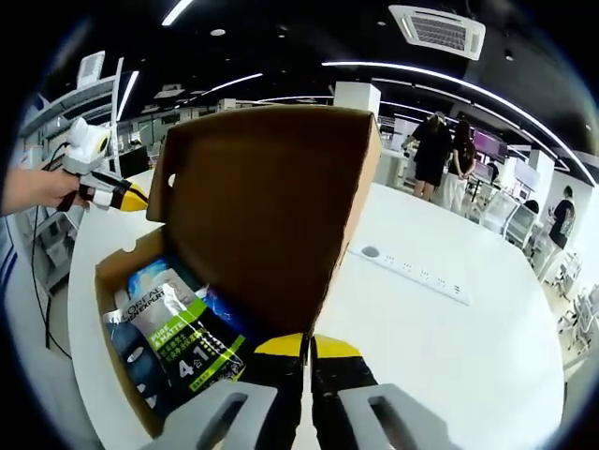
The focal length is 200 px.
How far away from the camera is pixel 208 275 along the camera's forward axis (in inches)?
8.29

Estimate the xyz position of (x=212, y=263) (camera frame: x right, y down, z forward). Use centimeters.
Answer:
(-10.4, 2.5, 20.1)

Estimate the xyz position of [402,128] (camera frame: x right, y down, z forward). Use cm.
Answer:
(315.0, -366.0, 515.0)

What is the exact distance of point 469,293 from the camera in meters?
0.304

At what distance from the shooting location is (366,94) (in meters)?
4.070

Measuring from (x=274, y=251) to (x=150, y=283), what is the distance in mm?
171

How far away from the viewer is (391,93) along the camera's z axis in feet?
14.047

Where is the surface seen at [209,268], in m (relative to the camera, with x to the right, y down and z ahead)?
(-0.112, 0.032, 0.207)

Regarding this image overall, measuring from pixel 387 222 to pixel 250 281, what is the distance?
0.474 meters

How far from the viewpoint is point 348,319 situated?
264mm

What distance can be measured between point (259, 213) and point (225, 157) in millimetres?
71

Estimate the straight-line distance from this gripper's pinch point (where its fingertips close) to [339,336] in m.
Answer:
0.136

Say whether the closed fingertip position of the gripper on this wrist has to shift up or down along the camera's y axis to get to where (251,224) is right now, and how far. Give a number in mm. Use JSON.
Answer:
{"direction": "up", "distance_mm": 69}

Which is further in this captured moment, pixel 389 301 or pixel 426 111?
pixel 426 111

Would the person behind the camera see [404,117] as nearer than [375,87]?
No

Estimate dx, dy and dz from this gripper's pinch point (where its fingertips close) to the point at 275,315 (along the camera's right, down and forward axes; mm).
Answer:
(-37, 8, 31)

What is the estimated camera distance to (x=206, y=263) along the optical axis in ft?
0.688

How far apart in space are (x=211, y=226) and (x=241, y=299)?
8.2 centimetres

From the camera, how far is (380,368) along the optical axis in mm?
197

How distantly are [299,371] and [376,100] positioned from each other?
6.328 m

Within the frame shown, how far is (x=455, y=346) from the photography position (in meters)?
0.209

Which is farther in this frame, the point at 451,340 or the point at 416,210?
the point at 416,210

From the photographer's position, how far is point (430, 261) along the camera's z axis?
0.395 m

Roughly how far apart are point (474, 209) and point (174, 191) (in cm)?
367.0

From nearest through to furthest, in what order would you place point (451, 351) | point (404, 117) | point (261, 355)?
point (261, 355), point (451, 351), point (404, 117)

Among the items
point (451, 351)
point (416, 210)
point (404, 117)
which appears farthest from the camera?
point (404, 117)

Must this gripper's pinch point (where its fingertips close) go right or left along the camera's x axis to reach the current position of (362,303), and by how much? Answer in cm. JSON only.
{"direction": "right", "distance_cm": 7.6}
